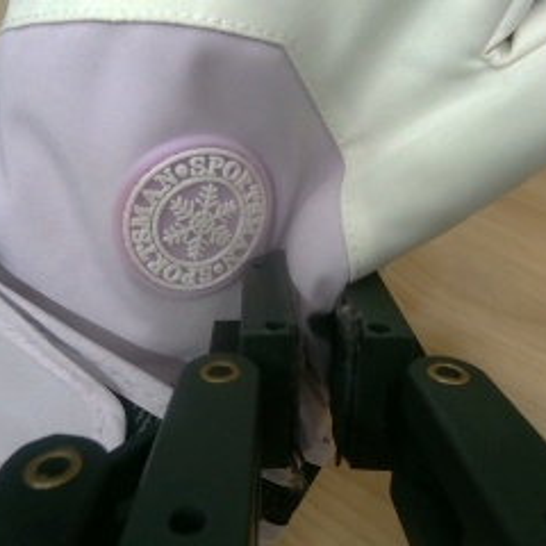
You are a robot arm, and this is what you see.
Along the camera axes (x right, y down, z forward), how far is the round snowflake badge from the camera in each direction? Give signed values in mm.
(-10, -12, 88)
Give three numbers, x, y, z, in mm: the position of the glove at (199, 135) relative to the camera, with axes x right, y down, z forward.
(-10, -23, 82)
